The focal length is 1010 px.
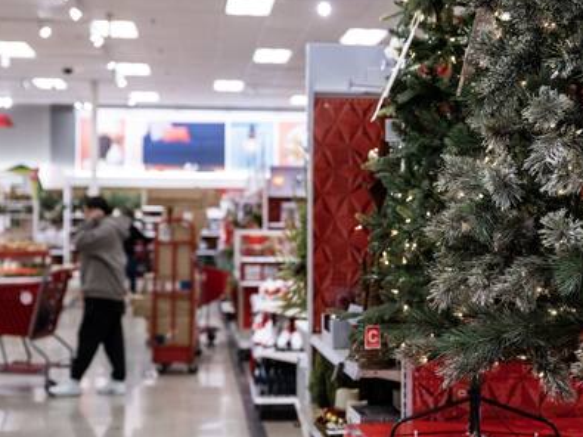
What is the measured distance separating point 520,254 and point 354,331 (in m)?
1.49

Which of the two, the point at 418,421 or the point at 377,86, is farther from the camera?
the point at 377,86

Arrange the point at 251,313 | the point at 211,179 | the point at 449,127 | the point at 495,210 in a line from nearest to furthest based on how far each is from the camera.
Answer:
the point at 495,210 < the point at 449,127 < the point at 251,313 < the point at 211,179

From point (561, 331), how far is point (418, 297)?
114 cm

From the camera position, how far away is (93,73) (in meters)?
17.7

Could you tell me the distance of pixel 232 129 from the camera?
939 inches

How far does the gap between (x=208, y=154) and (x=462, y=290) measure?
2190 cm

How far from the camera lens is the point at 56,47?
15317mm

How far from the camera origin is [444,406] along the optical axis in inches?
124

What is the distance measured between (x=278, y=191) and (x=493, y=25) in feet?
28.8

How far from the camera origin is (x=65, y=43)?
587 inches

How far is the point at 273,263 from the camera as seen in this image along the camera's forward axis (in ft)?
33.1

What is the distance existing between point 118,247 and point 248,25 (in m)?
5.76

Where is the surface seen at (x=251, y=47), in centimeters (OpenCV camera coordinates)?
(-59, -255, 1519)

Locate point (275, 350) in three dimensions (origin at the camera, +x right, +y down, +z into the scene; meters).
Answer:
(-0.11, 0.94, 7.22)

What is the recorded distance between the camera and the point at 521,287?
1905mm

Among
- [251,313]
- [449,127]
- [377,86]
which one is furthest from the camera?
[251,313]

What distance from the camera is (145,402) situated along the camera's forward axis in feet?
26.9

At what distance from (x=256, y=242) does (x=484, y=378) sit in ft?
24.1

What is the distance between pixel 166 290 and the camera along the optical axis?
9.77 m

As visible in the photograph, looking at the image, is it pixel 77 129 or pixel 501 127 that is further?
pixel 77 129

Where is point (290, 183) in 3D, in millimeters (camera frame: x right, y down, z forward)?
(-14, -370, 10824)

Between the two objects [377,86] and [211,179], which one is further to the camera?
[211,179]
